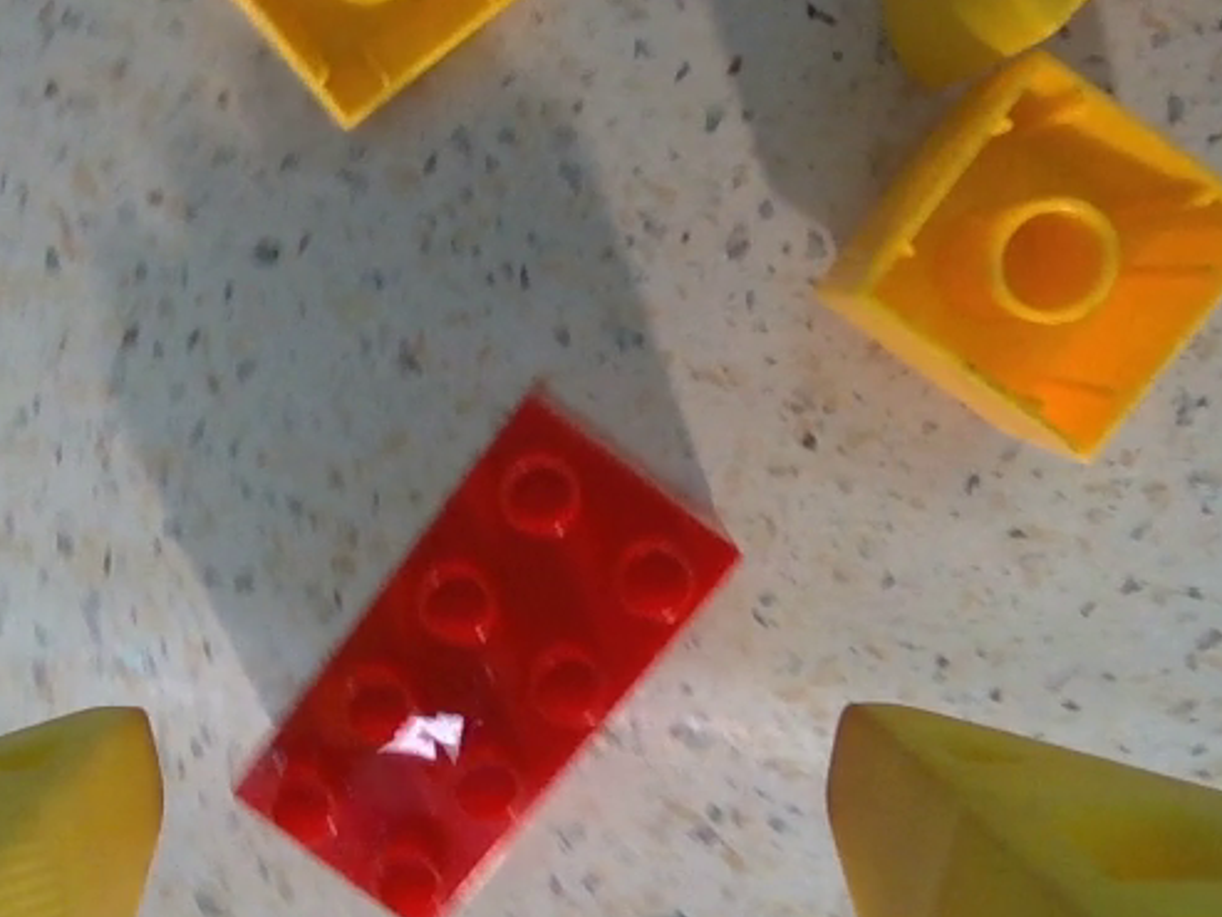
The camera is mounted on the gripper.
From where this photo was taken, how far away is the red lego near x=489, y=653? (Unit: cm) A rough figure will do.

11 centimeters

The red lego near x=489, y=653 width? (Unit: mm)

30 millimeters

